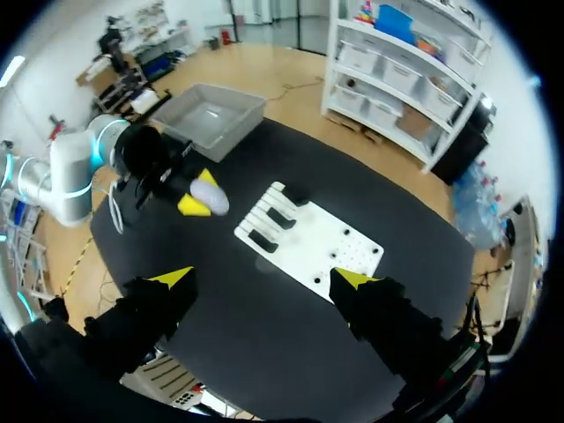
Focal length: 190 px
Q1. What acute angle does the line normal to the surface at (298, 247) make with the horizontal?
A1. 89 degrees.

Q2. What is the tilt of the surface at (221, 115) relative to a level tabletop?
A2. 2 degrees.

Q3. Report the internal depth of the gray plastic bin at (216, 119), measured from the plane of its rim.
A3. 77 mm.

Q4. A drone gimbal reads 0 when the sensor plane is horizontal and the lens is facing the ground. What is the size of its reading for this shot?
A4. 23 degrees.

